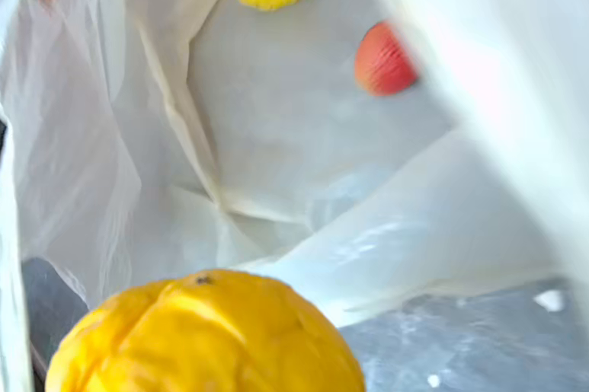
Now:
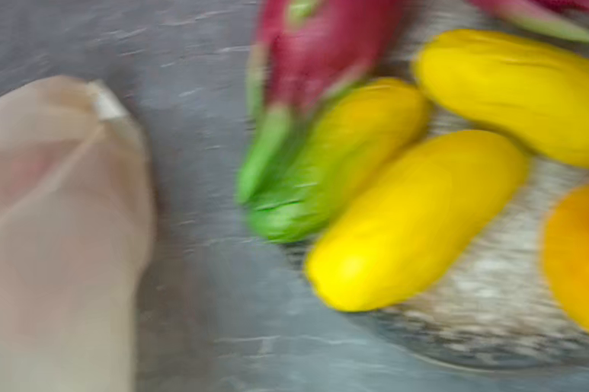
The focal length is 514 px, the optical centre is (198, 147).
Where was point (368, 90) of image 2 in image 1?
out of view
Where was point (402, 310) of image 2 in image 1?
out of view
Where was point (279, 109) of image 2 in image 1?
out of view
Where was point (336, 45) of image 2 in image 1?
out of view
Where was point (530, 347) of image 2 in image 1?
out of view
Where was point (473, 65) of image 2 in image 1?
out of view
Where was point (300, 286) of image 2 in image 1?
out of view
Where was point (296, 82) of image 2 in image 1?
out of view
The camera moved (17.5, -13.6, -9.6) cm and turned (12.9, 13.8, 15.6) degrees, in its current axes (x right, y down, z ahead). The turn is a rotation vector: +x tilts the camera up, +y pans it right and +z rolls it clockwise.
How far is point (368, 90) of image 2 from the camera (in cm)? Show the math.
Match in image 1: out of view, so can't triangulate
Estimated depth ≈ 30.8 cm
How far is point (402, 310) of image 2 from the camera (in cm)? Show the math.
Match in image 1: out of view, so can't triangulate
Estimated depth ≈ 29.0 cm
